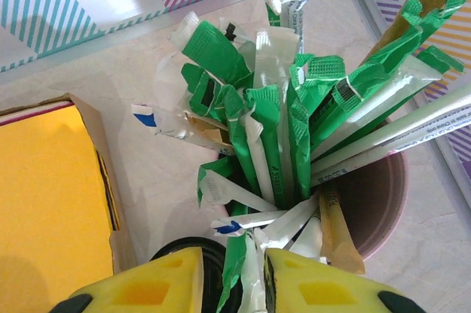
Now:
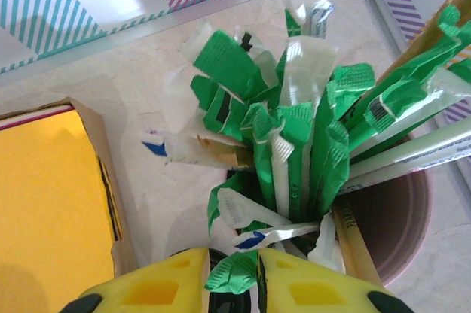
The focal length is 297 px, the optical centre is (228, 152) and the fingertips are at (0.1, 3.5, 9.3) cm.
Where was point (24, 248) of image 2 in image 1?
[24, 240]
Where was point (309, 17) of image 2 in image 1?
[286, 9]
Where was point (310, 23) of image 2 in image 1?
[288, 15]
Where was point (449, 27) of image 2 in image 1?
[411, 16]
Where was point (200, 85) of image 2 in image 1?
[189, 72]
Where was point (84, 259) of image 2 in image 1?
[82, 248]
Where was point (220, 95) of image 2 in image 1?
[204, 80]
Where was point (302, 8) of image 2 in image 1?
out of view
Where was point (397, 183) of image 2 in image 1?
[379, 167]
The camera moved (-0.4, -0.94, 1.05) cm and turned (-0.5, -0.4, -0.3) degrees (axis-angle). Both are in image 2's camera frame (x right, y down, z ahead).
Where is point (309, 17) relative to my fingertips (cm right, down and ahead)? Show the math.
Match in image 1: (286, 9)
Lens distortion: small
Corrected for the turn = (286, 9) rotated by (0.5, 0.4, 0.3) degrees = (289, 6)
Parallax in x = 289 - 309 = -20 px
Pixels from centre = 289 - 228 = 61 px
Depth = (focal length * move right - pixels from centre * move ahead) / parallax = (297 * (-0.4) - 61 * 1.05) / (-20) = (-118.8 - 64.05) / (-20) = -182.85 / (-20) = 9.1 cm
Right of the camera = (x - centre x) * depth / focal length = (309 - 228) * 9.1 / 297 = 2.5 cm
Down from the camera = (y - centre y) * depth / focal length = (17 - 152) * 9.1 / 297 = -4.1 cm
Offset = (right, down, depth) - fingertips = (2.5, -4.1, 9.1) - (0.1, 3.5, 9.3) = (2.4, -7.6, -0.2) cm
Would the fingertips close on that exact spot? no
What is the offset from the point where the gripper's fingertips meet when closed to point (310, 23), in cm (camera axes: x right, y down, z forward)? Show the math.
Match in image 1: (288, 15)
Lens distortion: small
Corrected for the turn = (288, 15) rotated by (0.5, 0.4, 0.3) degrees = (291, 12)
Parallax in x = 291 - 310 = -19 px
Pixels from centre = 291 - 228 = 63 px
Depth = (focal length * move right - pixels from centre * move ahead) / parallax = (297 * (-0.4) - 63 * 1.05) / (-19) = (-118.8 - 66.15) / (-19) = -184.95 / (-19) = 9.7 cm
Right of the camera = (x - centre x) * depth / focal length = (310 - 228) * 9.7 / 297 = 2.7 cm
Down from the camera = (y - centre y) * depth / focal length = (23 - 152) * 9.7 / 297 = -4.2 cm
Offset = (right, down, depth) - fingertips = (2.7, -4.2, 9.7) - (0.1, 3.5, 9.3) = (2.6, -7.7, 0.4) cm
Would the fingertips close on that exact spot? no
